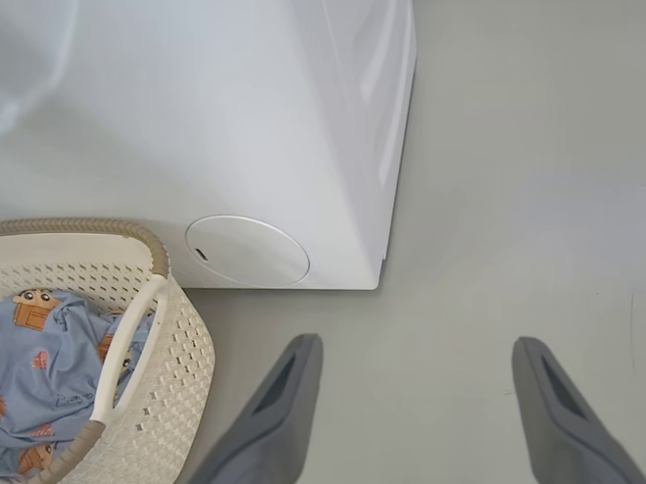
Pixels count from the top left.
Work out whether the spot at pixel 643,148 or the spot at pixel 48,2 is the more distant one. Answer: the spot at pixel 643,148
what is distance of the spot at pixel 62,378 to the camera Answer: 0.466 meters
In terms of distance to the camera, which is greater: the spot at pixel 273,46 or the spot at pixel 432,220? Answer: the spot at pixel 432,220
Checking: how far is the spot at pixel 636,64 from my camera right now? Answer: 0.580 meters
I want to know how far the spot at pixel 232,250 is from the camera. Answer: 0.439 meters
